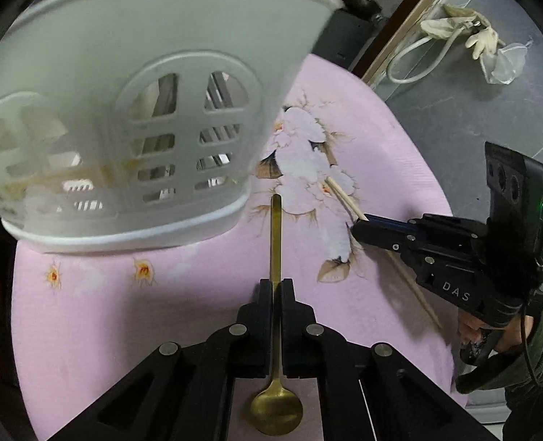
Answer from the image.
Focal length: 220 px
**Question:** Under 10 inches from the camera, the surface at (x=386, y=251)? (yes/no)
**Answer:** yes

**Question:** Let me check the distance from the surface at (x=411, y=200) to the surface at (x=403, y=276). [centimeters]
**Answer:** ~11.2 centimeters

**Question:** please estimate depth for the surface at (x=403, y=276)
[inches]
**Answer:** About 7.2 inches.

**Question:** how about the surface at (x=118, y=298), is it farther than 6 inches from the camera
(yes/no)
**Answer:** no

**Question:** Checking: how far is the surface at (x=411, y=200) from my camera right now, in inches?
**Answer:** The surface at (x=411, y=200) sits about 9.5 inches away.

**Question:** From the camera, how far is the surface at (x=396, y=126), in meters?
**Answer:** Maybe 0.336 meters.

